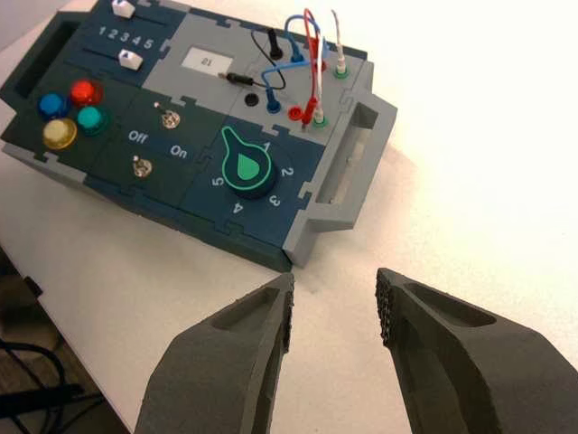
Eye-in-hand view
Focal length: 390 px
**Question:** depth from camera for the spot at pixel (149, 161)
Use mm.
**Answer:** About 363 mm.

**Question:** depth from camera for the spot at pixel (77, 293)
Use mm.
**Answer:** About 428 mm.

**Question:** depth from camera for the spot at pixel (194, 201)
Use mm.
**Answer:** About 342 mm.

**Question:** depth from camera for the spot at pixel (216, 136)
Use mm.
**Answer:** About 361 mm.

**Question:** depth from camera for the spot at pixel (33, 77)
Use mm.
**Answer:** About 427 mm.

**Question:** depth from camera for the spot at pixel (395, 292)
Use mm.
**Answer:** About 116 mm.

